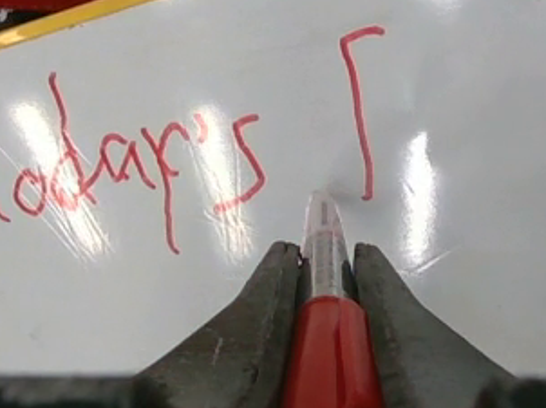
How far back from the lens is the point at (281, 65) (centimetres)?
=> 23.5 centimetres
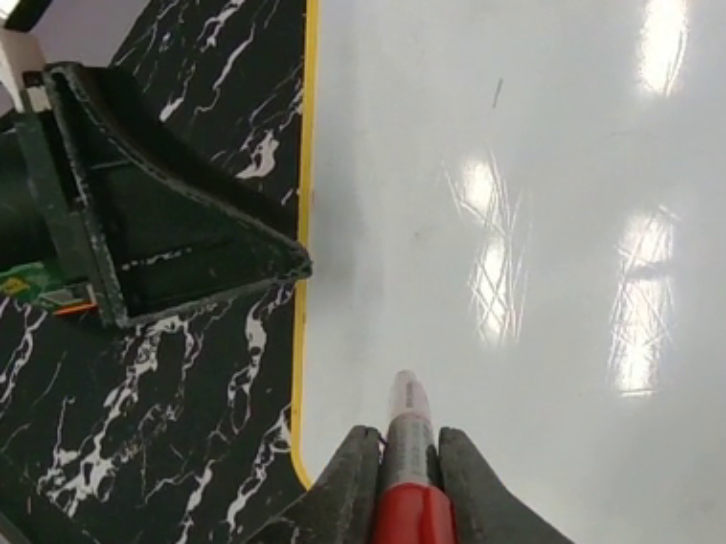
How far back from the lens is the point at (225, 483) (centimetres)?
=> 47.2 centimetres
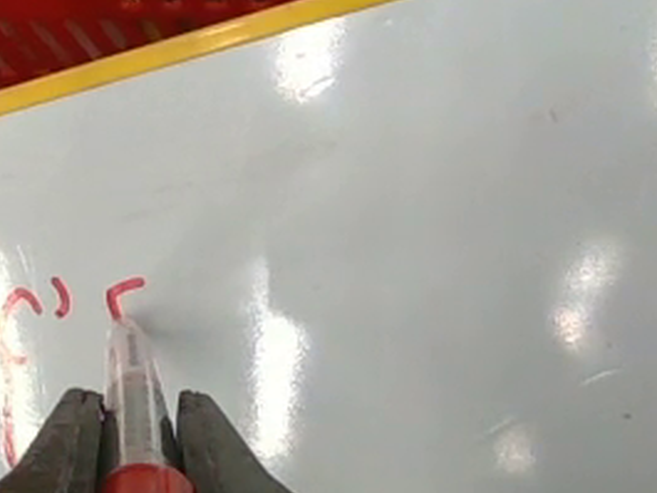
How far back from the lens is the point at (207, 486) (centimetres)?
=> 10.4 centimetres
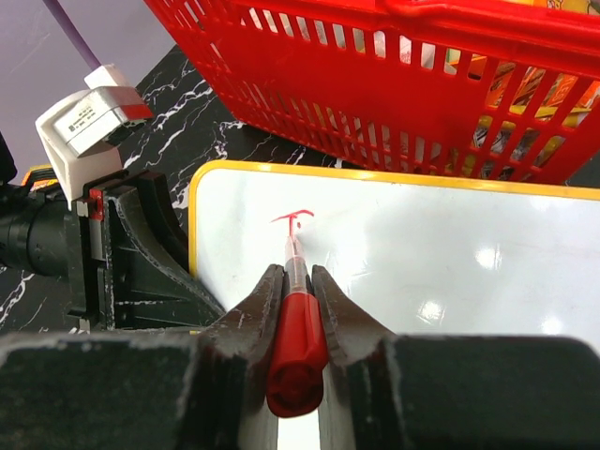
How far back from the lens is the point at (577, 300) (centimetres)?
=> 19.6 centimetres
